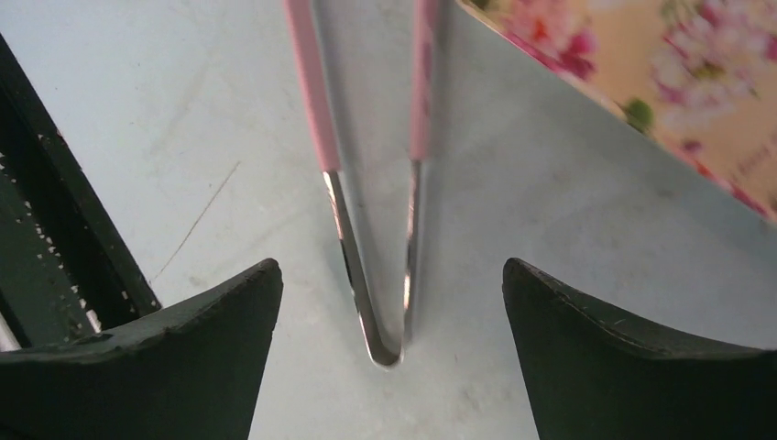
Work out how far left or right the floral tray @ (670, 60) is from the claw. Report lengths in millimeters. right: 107 mm
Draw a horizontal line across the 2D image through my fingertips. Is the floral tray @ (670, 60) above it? yes
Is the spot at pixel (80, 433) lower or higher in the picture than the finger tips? lower
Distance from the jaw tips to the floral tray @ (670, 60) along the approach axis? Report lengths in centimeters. 6.1 cm
